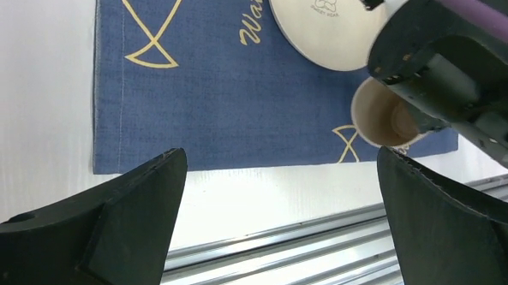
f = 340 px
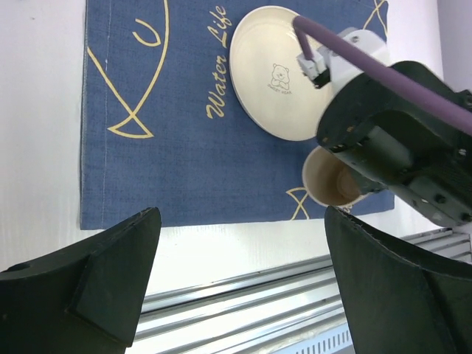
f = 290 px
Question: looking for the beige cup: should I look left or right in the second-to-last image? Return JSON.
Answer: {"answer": "right"}

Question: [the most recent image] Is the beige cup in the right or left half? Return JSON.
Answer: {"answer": "right"}

